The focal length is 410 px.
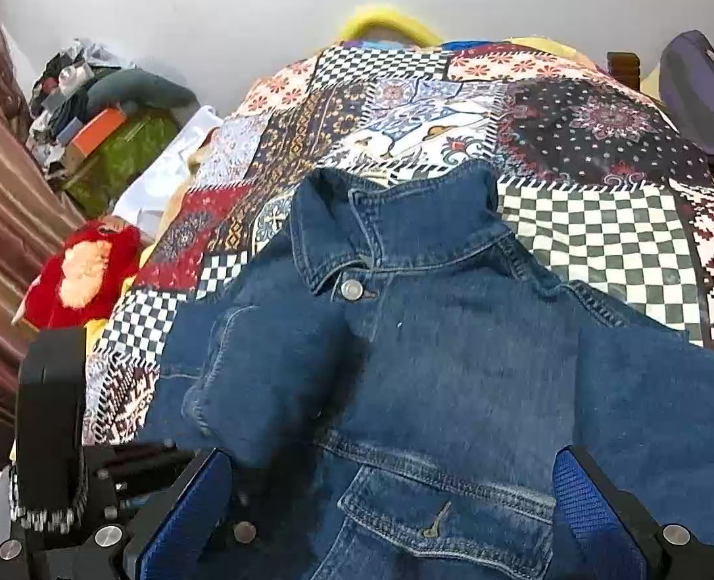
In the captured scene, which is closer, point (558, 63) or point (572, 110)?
point (572, 110)

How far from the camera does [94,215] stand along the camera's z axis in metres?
1.614

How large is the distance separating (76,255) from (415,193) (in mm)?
695

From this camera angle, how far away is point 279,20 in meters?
1.277

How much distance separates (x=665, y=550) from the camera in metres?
0.051

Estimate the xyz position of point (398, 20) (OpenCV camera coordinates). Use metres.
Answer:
(0.122, -0.957, 1.191)

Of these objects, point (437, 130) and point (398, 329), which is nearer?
point (398, 329)

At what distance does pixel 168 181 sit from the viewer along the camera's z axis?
902mm

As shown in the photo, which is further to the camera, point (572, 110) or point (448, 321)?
point (572, 110)

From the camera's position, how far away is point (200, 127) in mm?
970

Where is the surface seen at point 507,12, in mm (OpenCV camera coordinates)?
(485, -978, 1083)

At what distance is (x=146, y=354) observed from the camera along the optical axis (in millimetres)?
485

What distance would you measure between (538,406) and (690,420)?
0.099 m

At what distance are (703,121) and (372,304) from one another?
4.360 feet

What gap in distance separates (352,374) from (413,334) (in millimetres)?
54

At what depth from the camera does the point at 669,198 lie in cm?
27.4

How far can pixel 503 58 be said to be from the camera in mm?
553

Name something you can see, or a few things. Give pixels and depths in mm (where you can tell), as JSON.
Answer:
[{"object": "patchwork bedspread", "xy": [584, 140], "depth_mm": 362}, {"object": "blue denim jacket", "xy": [453, 363], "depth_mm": 269}, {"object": "chest pocket", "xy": [440, 548], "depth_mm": 184}, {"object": "purple bag", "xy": [703, 94]}, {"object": "folded sleeve", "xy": [262, 377]}, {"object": "red plush toy", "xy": [85, 271], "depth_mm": 651}]
